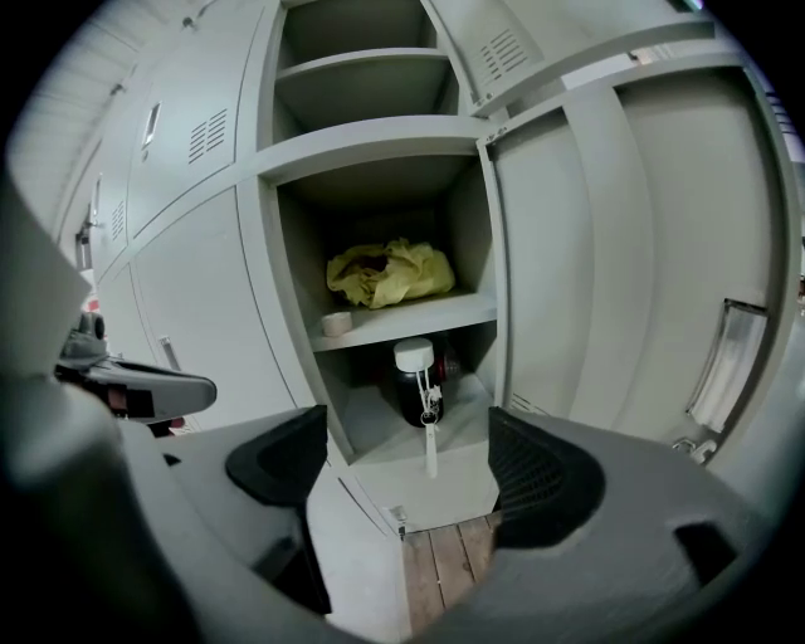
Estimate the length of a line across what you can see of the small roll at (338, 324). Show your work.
True span ≈ 4.5 cm
Endpoints: (321, 327), (352, 322)
Span in pixels = sqrt((352 - 321)^2 + (327 - 322)^2) = 31 px
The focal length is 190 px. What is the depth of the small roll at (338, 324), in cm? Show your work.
Distance from the camera = focal length * true span / span in pixels = 190 * 4.5 / 31 = 27.6 cm
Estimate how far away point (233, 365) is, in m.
0.195
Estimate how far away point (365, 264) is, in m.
0.467
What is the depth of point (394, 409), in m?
0.377
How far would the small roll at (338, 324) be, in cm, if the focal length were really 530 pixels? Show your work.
Distance from the camera = focal length * true span / span in pixels = 530 * 4.5 / 31 = 76.9 cm
